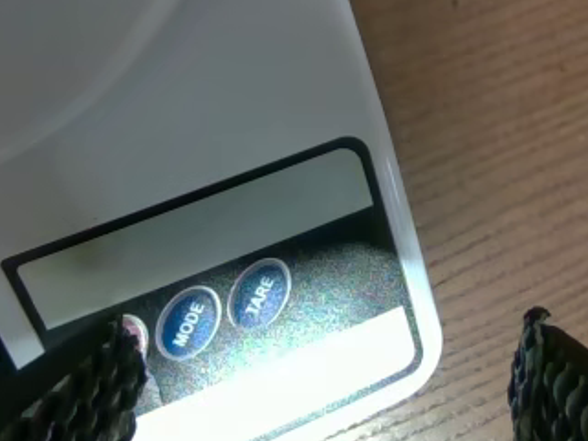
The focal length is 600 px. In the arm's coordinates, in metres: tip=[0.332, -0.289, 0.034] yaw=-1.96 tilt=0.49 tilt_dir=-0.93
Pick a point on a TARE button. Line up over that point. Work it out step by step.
TARE button: pixel (259, 295)
Going straight down, the gripper lands at: (294, 315)
Offset right in the picture ≈ -0.006 m
Offset up in the picture ≈ 0.005 m
Picture right, in the arm's axes = (cos(yaw), sin(yaw)) = (cos(-1.96), sin(-1.96)) = (-0.379, -0.925)
Picture up, in the arm's axes = (-sin(yaw), cos(yaw)) = (0.925, -0.379)
Move = offset right × picture right + offset up × picture up = -0.006 × (-0.379, -0.925) + 0.005 × (0.925, -0.379) = (0.007, 0.004) m
New position = tip + move = (0.332, -0.289) + (0.007, 0.004) = (0.339, -0.285) m
Distance to move = √(0.007² + 0.004²) = 0.008 m
Lined up before the move (within 0.02 m)? 0.008 < 0.02, so yes
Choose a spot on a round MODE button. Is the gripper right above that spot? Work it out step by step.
Round MODE button: pixel (189, 322)
Going straight down, the gripper lands at: (294, 315)
Offset right in the picture ≈ -0.020 m
Offset up in the picture ≈ 0.001 m
Picture right, in the arm's axes = (cos(yaw), sin(yaw)) = (cos(-1.96), sin(-1.96)) = (-0.379, -0.925)
Picture up, in the arm's axes = (-sin(yaw), cos(yaw)) = (0.925, -0.379)
Move = offset right × picture right + offset up × picture up = -0.020 × (-0.379, -0.925) + 0.001 × (0.925, -0.379) = (0.009, 0.018) m
New position = tip + move = (0.332, -0.289) + (0.009, 0.018) = (0.341, -0.271) m
Distance to move = √(0.009² + 0.018²) = 0.02012 m
Lined up (within 0.02 m)? 0.02012 ≥ 0.02, so no
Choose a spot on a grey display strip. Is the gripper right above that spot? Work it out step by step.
Grey display strip: pixel (198, 233)
Going straight down, the gripper lands at: (294, 315)
Offset right in the picture ≈ -0.018 m
Offset up in the picture ≈ 0.018 m
Picture right, in the arm's axes = (cos(yaw), sin(yaw)) = (cos(-1.96), sin(-1.96)) = (-0.379, -0.925)
Picture up, in the arm's axes = (-sin(yaw), cos(yaw)) = (0.925, -0.379)
Move = offset right × picture right + offset up × picture up = -0.018 × (-0.379, -0.925) + 0.018 × (0.925, -0.379) = (0.023, 0.010) m
New position = tip + move = (0.332, -0.289) + (0.023, 0.010) = (0.355, -0.279) m
Distance to move = √(0.023² + 0.010²) = 0.025 m
Lined up (within 0.02 m)? 0.025 ≥ 0.02, so no
